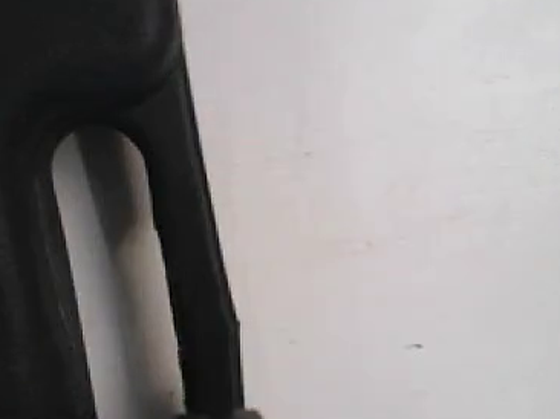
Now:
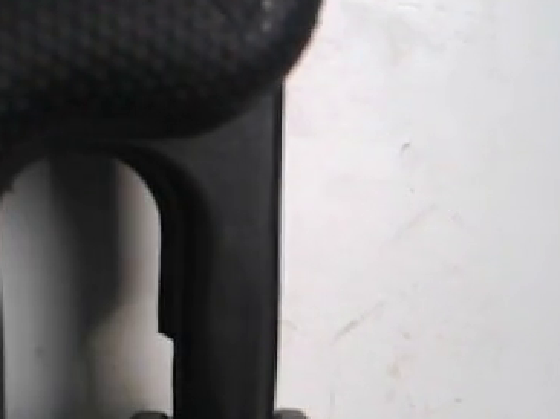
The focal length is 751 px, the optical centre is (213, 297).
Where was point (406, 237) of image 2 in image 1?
out of view
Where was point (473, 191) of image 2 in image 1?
out of view
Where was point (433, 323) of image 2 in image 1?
out of view
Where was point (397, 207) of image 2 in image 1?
out of view
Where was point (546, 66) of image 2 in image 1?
out of view
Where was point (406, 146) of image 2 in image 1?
out of view
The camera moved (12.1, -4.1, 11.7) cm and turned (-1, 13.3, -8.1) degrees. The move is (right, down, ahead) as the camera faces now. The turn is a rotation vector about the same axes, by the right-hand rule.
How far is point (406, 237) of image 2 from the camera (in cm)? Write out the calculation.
Same point in image 1: out of view, so can't triangulate
Depth ≈ 14.6 cm
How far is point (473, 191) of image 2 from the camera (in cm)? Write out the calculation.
Same point in image 1: out of view, so can't triangulate
Depth ≈ 14.8 cm
